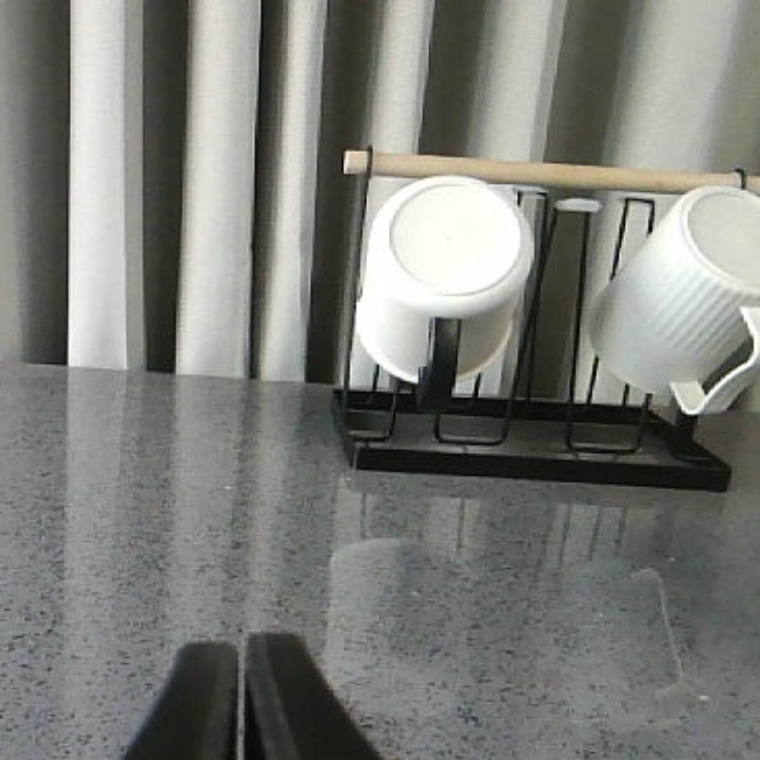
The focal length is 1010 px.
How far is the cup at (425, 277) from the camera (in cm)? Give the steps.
True size ≈ 8.4 cm
Endpoints: (365, 267), (520, 294)
Size in the image = sqrt((520 - 365)^2 + (294 - 267)^2) = 157 px
Distance from the camera = focal length * true size / size in the image = 1010 * 8.4 / 157 = 54.0 cm
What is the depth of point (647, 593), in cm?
46.8
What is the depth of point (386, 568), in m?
0.475
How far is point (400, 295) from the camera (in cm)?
54.2
